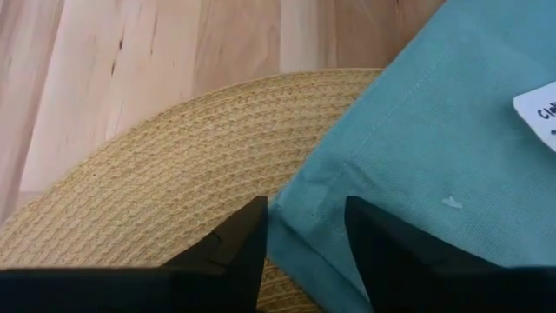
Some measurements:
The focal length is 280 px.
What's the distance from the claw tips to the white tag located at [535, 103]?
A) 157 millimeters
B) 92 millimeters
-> B)
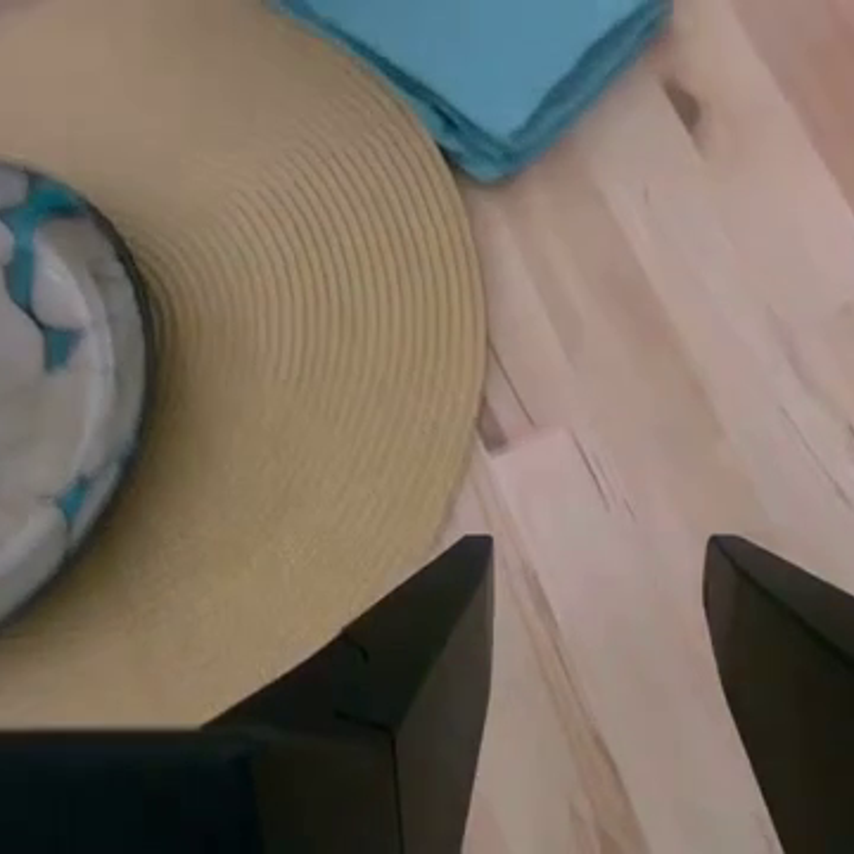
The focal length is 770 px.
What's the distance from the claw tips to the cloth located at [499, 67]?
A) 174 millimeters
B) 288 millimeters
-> B)
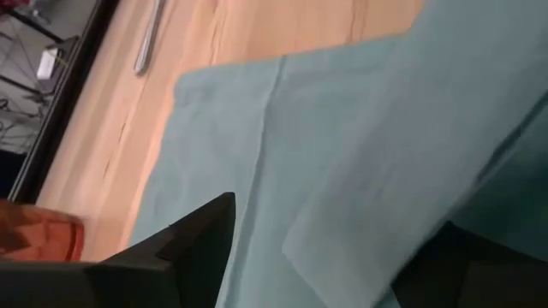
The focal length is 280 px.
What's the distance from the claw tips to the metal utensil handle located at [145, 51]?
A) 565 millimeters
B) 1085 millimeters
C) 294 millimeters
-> C)
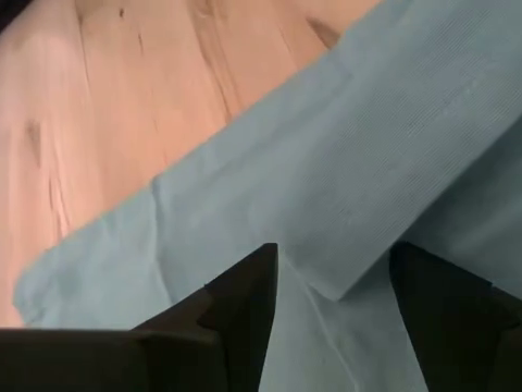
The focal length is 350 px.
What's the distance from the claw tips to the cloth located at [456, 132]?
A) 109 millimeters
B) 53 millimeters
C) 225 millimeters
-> B)
